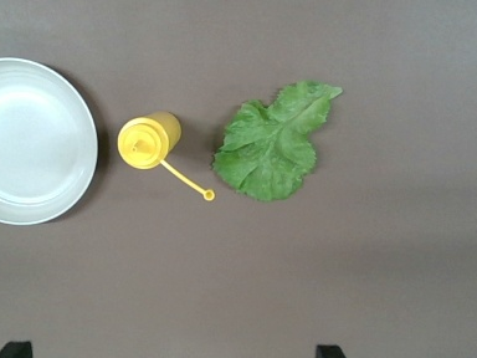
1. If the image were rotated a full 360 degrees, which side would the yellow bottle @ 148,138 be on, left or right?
left
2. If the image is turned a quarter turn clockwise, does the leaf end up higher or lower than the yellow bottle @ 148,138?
lower
